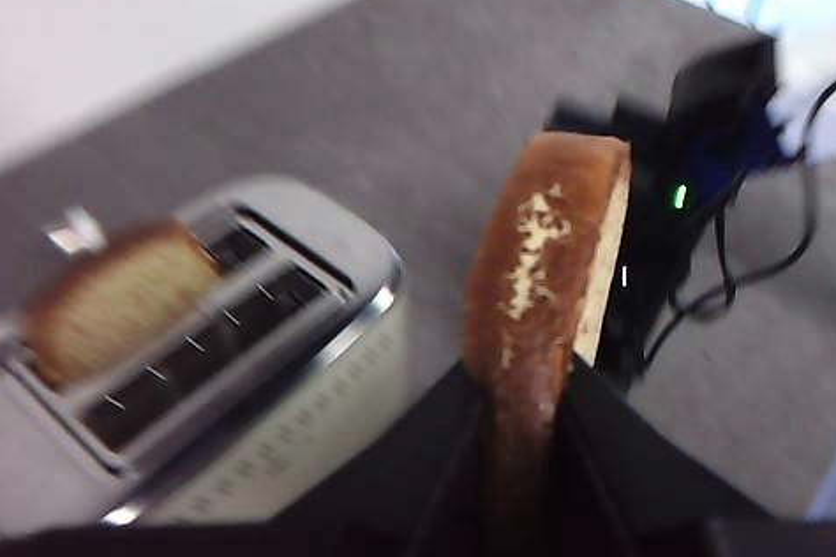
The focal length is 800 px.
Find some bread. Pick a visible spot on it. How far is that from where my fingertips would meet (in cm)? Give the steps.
Where the fingertips would meet: pixel (525, 399), depth ~ 12.3 cm
Bread: pixel (127, 293), depth ~ 45.0 cm
Forward = object depth - fingertip depth = 45.0 - 12.3 = 32.7 cm
Right of the fingertips ~ -22.0 cm
Down from the fingertips ~ 1.9 cm
Total distance = sqrt(forward**2 + right**2 + down**2) = sqrt(32.7**2 + (-22.0)**2 + 1.9**2) = 39.5 cm
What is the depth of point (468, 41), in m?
1.01
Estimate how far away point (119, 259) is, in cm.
44.2
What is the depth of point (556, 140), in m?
0.12
